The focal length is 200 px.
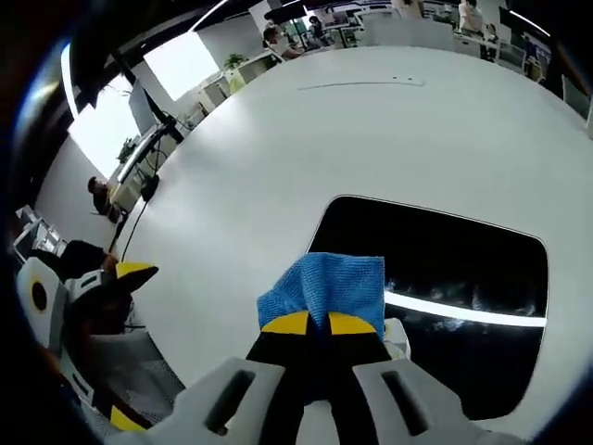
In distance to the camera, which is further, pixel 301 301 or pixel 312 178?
pixel 312 178

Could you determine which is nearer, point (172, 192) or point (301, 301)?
point (301, 301)

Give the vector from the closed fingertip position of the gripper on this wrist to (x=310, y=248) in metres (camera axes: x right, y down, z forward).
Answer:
(-0.008, -0.035, 0.037)

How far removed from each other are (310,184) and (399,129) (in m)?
0.14

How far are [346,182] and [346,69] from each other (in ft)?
1.51

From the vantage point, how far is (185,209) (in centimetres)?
28.4

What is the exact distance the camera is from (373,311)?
104mm

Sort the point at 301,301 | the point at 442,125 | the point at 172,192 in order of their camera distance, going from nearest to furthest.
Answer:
1. the point at 301,301
2. the point at 442,125
3. the point at 172,192

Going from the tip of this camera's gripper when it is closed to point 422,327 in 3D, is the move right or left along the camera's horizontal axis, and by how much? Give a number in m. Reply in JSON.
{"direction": "right", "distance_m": 0.068}

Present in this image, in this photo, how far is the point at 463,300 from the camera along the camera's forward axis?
98 mm

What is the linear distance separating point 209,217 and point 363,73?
0.47 m

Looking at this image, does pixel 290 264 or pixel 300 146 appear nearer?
pixel 290 264

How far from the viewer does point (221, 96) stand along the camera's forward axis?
12.421ft

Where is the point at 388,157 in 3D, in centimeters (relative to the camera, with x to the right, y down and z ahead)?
(9.0, -7.5, 19.2)

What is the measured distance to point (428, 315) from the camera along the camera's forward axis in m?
0.10

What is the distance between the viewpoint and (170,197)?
34.4cm

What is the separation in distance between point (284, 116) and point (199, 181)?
201 millimetres

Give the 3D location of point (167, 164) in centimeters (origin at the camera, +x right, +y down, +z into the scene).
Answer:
(-48.0, -20.8, 52.1)

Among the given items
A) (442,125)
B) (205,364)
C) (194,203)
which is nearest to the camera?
(205,364)

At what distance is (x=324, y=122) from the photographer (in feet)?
0.88

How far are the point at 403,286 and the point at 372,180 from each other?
108mm

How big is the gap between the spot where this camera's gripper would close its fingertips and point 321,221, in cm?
7.6

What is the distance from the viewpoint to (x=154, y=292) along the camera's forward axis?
213mm

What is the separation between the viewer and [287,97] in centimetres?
38.9

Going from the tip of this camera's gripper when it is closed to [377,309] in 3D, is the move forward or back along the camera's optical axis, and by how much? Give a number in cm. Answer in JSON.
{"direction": "back", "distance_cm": 2.3}

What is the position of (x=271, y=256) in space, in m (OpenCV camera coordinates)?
(-0.032, 0.029, 0.177)

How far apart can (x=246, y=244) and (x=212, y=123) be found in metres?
0.54
